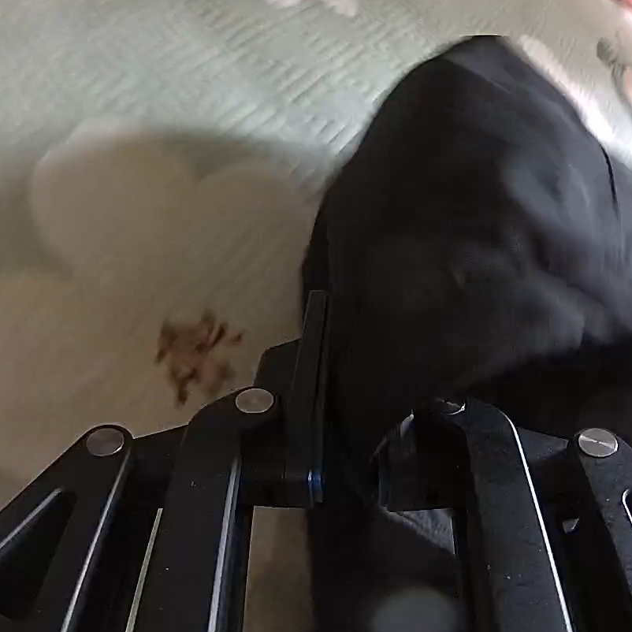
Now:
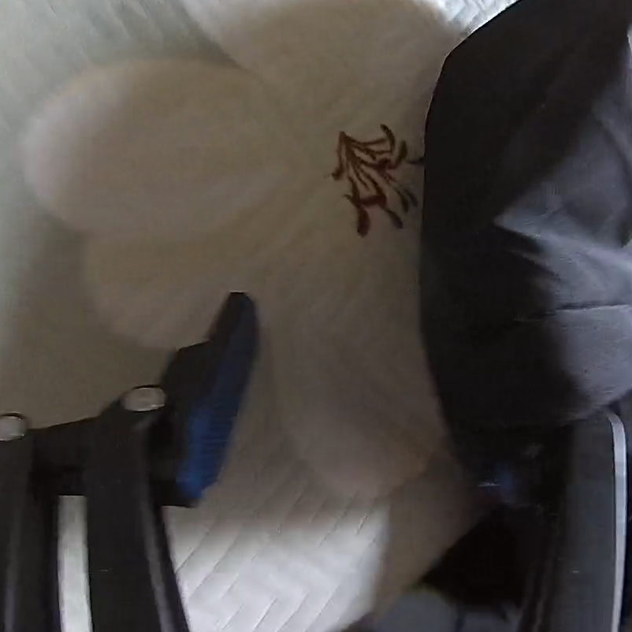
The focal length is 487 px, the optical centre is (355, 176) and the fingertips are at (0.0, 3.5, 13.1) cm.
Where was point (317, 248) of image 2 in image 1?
[142, 414]
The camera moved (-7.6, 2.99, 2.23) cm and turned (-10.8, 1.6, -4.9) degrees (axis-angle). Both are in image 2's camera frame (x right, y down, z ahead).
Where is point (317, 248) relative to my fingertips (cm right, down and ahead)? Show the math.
Same point in image 1: (142, 414)
Lens distortion: too large to triangulate
Depth ≈ 13.1 cm
Right of the camera = (x - centre x) * depth / focal length = (317 - 355) * 13.1 / 487 = -1.0 cm
Down from the camera = (y - centre y) * depth / focal length = (248 - 176) * 13.1 / 487 = 1.9 cm
Offset = (right, down, depth) - fingertips = (-1.0, 1.9, 13.1) - (0.0, 3.5, 13.1) = (-1.0, -1.6, 0.0) cm
Between the fingers? maybe
